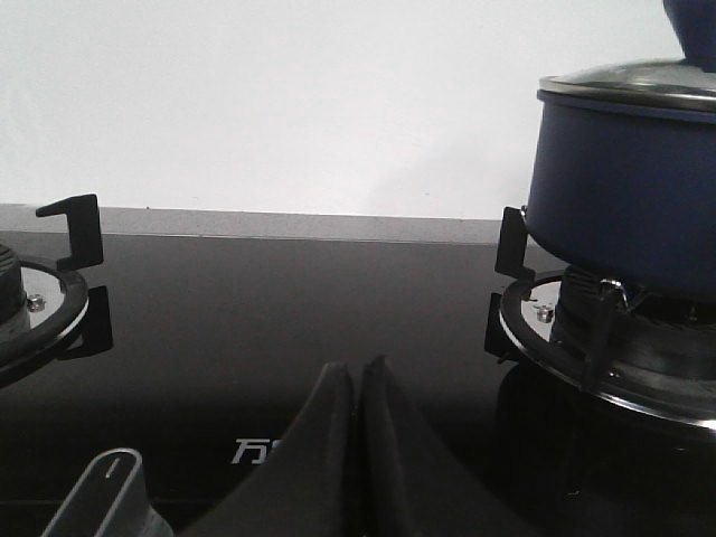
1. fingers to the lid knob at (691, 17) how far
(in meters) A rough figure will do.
The gap is 0.27m.
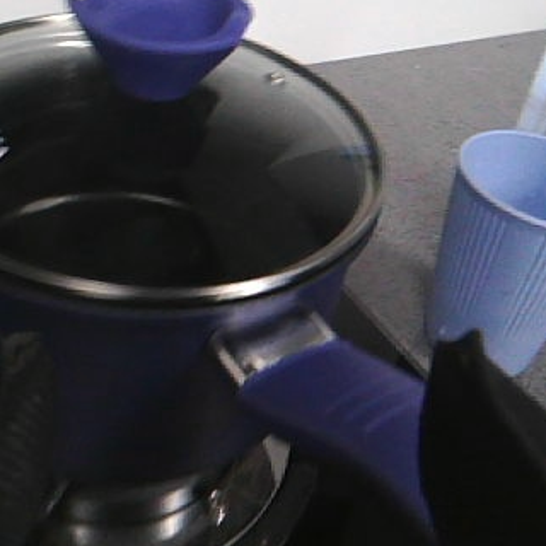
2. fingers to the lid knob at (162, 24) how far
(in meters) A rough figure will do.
The gap is 0.18m.
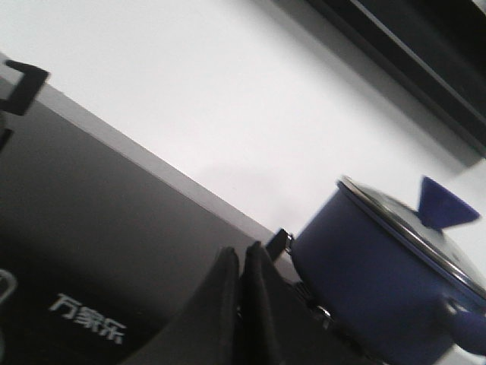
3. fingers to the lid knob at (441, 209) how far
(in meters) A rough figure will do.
The gap is 0.27m.
